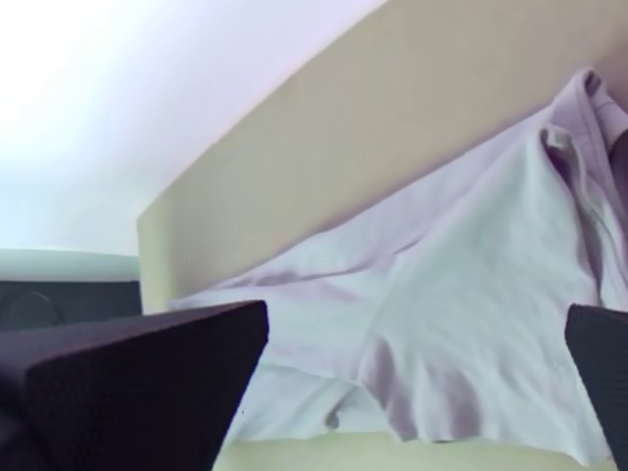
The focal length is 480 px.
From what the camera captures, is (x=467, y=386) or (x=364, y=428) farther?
(x=364, y=428)

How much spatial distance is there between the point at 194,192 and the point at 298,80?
283mm

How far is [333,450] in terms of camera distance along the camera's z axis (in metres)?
0.418

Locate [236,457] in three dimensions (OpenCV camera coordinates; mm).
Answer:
(-117, 298, 595)

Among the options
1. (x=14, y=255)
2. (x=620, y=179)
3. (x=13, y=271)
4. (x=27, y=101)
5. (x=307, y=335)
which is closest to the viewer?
(x=620, y=179)

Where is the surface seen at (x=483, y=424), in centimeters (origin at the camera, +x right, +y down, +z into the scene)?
(10.3, 12.3, 27.6)

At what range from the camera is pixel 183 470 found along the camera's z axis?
0.257ft

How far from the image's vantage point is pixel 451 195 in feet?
0.987

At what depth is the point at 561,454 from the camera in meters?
0.239

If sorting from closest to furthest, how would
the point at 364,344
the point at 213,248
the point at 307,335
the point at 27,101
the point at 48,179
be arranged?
the point at 364,344, the point at 307,335, the point at 27,101, the point at 213,248, the point at 48,179

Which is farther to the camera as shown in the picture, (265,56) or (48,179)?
(48,179)

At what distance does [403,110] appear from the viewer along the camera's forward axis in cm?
34.7

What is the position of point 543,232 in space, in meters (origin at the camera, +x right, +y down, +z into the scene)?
(0.118, -0.001, 0.227)

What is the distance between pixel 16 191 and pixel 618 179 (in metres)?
0.893

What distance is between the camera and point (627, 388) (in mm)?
72

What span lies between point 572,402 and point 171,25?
17.32 inches

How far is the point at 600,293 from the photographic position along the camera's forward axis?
208mm

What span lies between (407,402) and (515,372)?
89 mm

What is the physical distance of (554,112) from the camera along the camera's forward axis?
0.731 feet

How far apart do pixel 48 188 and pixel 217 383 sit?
818 mm

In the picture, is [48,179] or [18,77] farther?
[48,179]

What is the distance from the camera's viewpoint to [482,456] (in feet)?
0.938

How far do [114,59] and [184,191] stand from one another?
0.958ft
